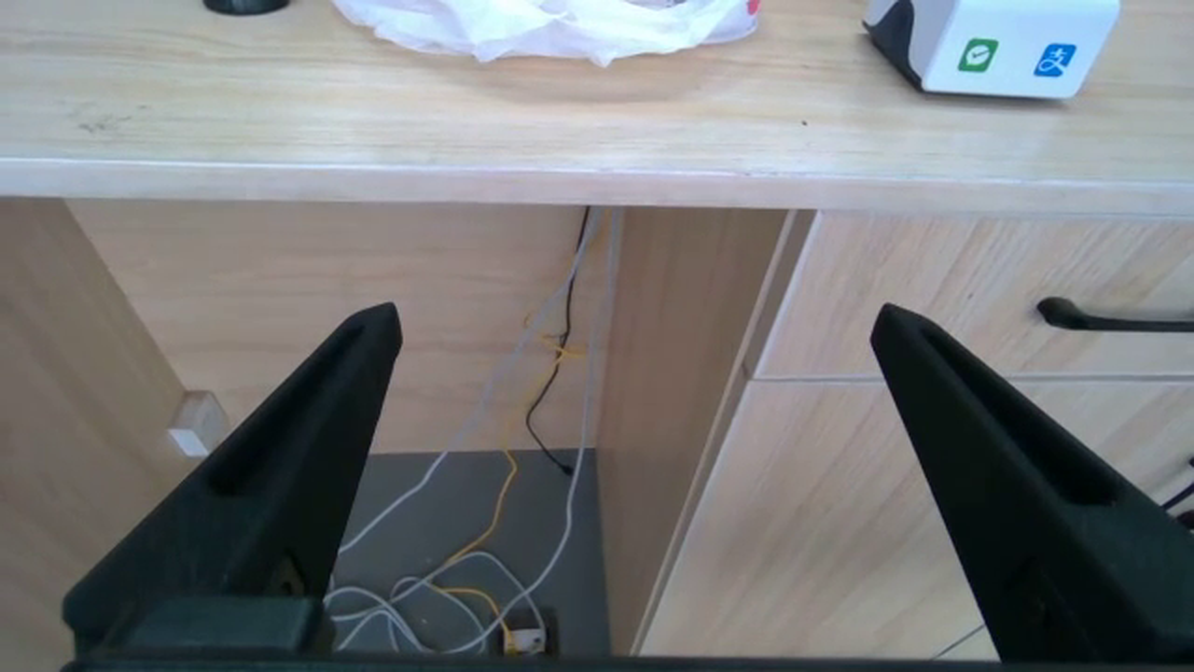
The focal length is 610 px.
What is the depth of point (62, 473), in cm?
80.4
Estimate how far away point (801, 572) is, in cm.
60.7
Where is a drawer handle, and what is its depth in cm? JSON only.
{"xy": [1058, 308], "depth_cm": 36.0}
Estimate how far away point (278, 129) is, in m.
0.290
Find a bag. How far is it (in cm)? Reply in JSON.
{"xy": [599, 30], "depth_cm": 30.7}
